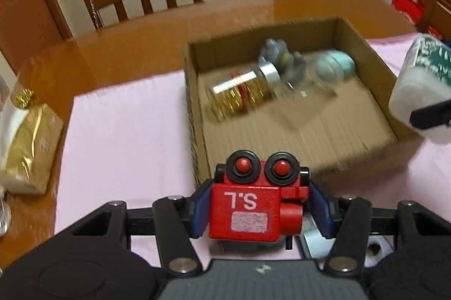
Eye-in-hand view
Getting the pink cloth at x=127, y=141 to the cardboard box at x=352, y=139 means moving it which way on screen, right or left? right
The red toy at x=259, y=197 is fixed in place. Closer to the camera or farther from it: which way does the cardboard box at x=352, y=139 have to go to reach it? closer
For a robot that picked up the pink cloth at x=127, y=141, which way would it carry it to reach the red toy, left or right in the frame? right
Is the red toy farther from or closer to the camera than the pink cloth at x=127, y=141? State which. closer
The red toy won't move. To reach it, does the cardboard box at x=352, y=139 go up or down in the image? down
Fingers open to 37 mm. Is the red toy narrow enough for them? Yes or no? no
